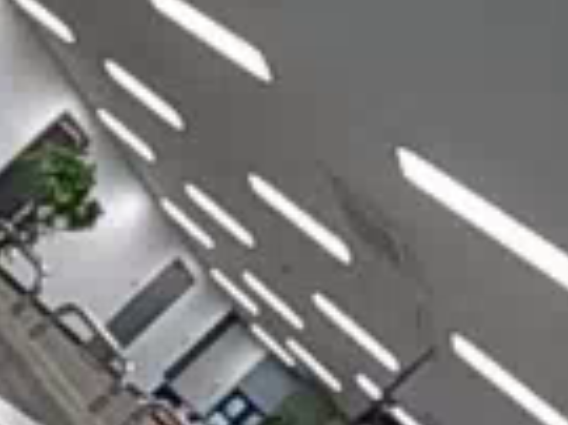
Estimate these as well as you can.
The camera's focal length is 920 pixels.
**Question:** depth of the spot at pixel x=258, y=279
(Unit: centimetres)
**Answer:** About 782.4 centimetres.

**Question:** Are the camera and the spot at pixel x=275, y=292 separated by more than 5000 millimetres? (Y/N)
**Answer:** Y.

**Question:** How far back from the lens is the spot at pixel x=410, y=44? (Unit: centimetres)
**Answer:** Estimated at 422.1 centimetres.

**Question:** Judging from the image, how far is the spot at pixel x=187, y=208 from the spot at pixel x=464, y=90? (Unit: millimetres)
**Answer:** They're about 3979 millimetres apart.

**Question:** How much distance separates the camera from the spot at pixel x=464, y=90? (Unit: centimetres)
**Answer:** It's roughly 415.0 centimetres from the lens.

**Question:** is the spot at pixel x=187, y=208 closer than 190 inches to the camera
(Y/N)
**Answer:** N.

